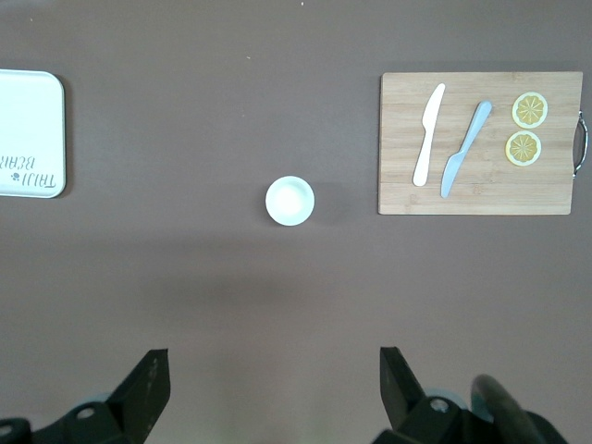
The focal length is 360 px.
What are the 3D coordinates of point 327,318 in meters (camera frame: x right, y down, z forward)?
(0.055, 0.175, 0.660)

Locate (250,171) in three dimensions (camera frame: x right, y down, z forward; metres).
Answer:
(-0.085, -0.092, 0.636)

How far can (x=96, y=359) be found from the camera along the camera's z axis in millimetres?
682

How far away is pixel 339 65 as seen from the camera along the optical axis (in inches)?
24.10

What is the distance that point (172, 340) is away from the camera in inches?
26.51

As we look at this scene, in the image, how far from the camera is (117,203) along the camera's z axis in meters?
0.649

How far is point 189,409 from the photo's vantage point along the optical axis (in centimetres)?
68.7

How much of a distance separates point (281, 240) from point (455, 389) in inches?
17.01

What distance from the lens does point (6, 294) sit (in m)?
0.674

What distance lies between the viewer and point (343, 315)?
658 mm

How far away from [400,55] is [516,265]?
1.391 feet

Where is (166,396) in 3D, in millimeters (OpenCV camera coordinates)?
(-55, 73, 150)

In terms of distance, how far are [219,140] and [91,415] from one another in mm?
572

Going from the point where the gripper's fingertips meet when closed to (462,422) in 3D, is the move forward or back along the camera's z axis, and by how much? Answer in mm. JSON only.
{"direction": "back", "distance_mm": 63}

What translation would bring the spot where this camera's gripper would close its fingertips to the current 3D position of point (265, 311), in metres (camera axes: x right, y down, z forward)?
(-0.050, 0.103, 0.498)

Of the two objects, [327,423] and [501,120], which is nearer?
[501,120]

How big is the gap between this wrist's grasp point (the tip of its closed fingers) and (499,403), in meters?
0.103

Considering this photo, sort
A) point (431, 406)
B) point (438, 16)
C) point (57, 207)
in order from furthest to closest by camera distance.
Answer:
1. point (57, 207)
2. point (438, 16)
3. point (431, 406)

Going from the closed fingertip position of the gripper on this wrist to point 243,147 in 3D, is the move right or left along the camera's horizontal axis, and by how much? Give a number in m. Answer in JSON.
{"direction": "left", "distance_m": 0.085}

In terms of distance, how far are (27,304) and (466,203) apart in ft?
2.728

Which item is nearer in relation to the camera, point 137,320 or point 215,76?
point 215,76

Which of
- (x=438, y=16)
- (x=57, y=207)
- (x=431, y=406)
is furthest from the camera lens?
(x=57, y=207)

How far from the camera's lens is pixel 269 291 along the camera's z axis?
65.8cm

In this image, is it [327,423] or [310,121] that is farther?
[327,423]

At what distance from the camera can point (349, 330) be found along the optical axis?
66.1cm

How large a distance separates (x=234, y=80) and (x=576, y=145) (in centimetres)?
60.2

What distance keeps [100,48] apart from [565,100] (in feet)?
2.632
